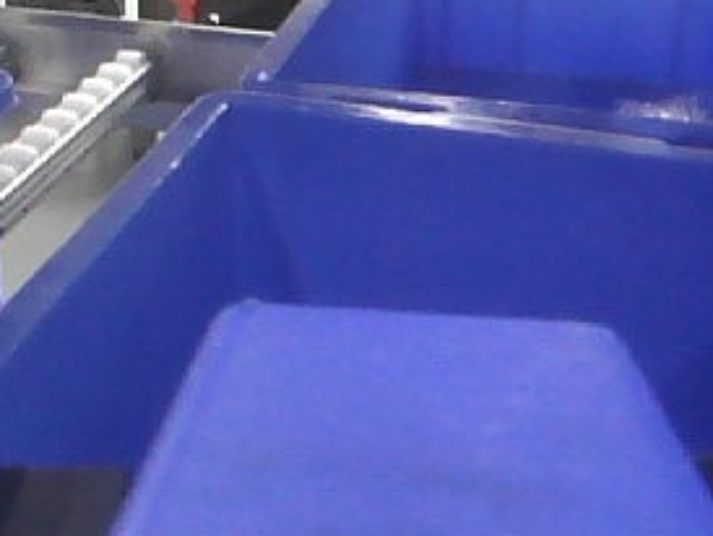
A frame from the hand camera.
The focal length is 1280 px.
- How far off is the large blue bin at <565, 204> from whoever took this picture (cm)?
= 63.2
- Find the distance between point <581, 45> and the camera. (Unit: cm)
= 107.1
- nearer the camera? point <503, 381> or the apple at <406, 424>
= Not in the image
